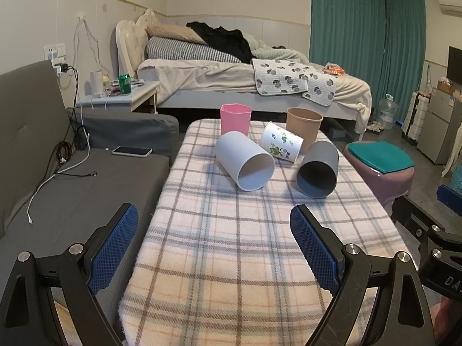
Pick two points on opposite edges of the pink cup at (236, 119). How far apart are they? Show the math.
Physical span ≈ 5.9 cm
Edge pixels: (220, 119), (250, 119)
Span in pixels = 250 − 220 = 30 px
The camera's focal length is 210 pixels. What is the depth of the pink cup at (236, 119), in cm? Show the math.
Depth = focal length × physical span / span in pixels = 210 × 5.9 / 30 = 41.3 cm
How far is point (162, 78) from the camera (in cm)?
146.1
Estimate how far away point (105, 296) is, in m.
0.303
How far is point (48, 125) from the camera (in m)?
0.640
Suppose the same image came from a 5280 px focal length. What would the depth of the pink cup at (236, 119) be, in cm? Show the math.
Depth = focal length × physical span / span in pixels = 5280 × 5.9 / 30 = 1038.4 cm
